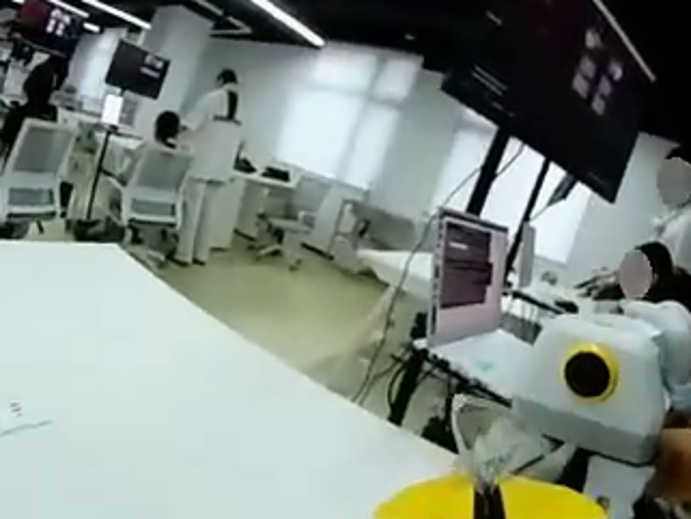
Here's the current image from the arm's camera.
Please determine how far apart the spot at [326, 184] and the spot at [605, 328] are. I need it in m.
Roughly 4.96 m
How far does the spot at [605, 328] lie from the point of view of this shot, in m?
Roughly 0.18 m
Is the spot at [629, 414] out past 0.4 m from the camera? (yes/no)
No
From this vantage point, how far off is the spot at [194, 186], in m?
Roughly 3.46 m
How much extra depth does the spot at [263, 123] have over the spot at [283, 334], in m?
Roughly 2.73 m
How far into the scene is the spot at [326, 184], counting from the camera, in m?
Roughly 5.04 m
